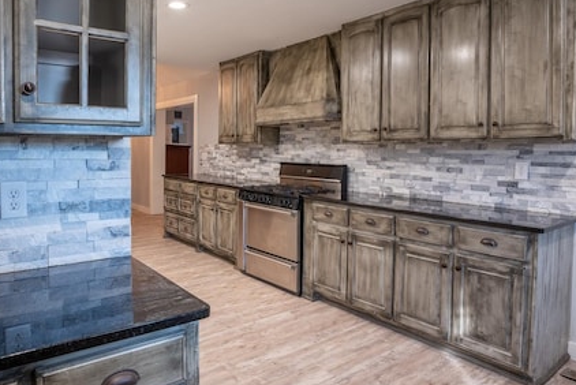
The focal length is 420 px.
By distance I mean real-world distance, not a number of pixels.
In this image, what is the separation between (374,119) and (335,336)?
1750mm

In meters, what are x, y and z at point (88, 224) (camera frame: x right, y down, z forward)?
(-0.77, 0.12, 1.55)

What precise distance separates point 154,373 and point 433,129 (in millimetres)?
2675

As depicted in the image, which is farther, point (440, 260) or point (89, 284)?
point (440, 260)

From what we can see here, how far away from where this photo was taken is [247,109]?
5.02 metres

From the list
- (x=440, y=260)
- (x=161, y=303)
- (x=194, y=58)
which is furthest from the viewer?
(x=194, y=58)

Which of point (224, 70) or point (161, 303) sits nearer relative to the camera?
point (161, 303)

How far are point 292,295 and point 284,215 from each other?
747mm

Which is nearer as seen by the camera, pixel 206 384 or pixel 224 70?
pixel 206 384

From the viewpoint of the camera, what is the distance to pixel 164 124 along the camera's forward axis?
25.6 feet

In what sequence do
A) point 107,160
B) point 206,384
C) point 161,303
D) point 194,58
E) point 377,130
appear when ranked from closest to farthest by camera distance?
1. point 161,303
2. point 107,160
3. point 206,384
4. point 377,130
5. point 194,58

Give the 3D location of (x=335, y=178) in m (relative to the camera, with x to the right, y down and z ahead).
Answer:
(0.45, -0.15, 4.22)

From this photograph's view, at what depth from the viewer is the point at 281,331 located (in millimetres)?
3235

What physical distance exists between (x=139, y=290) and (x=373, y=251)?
2.31 meters

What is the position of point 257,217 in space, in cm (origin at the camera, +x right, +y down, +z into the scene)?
(-33, 25, 427)

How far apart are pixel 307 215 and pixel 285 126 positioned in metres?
1.50

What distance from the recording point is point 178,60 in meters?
5.20

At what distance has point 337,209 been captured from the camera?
357cm

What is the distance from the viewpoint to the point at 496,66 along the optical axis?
284 centimetres

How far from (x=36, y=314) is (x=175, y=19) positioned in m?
3.08

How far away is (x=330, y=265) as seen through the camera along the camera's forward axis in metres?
3.67

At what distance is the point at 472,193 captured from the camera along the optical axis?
3.36 metres

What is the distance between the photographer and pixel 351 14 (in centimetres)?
350
